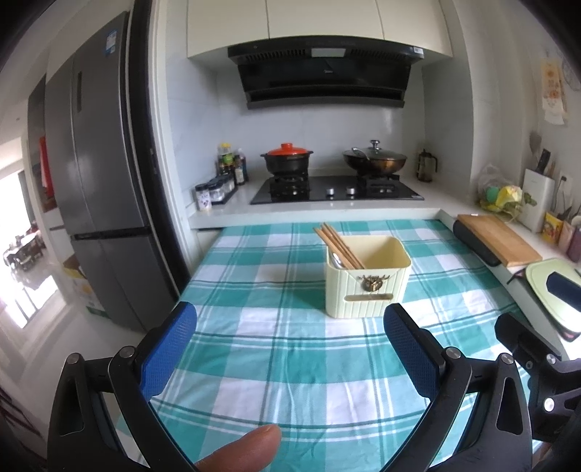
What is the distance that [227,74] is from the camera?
1.03 metres

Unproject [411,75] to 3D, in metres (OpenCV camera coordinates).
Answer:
(0.748, -1.004, 0.935)

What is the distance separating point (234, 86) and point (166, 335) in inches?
54.88

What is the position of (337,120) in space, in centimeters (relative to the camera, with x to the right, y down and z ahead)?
(28.1, -69.0, 113.8)

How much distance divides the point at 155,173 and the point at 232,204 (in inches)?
14.21

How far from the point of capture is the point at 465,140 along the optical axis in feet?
2.38

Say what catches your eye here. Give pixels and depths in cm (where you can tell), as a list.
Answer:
- grey fridge (98,174)
- cream holder (368,287): 37.9 cm
- teal-and-white checked cloth (276,363): 34.9 cm
- metal spoon (337,260)
- red-lidded clay pot (287,159): 94.6 cm
- black glass hob (338,190)

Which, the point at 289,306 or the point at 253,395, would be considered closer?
the point at 253,395

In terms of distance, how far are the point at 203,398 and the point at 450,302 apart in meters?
0.55

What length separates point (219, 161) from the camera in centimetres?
113.3

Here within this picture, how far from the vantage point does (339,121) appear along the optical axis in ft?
3.74

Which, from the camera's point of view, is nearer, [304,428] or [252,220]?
[304,428]

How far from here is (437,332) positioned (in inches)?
13.80

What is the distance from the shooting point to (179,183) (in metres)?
0.79

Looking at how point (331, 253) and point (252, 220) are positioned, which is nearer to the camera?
point (331, 253)

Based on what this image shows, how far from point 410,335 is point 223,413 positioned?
0.33 metres

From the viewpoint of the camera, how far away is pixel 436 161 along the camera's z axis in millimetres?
1018

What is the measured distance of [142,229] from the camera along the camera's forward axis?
822 mm
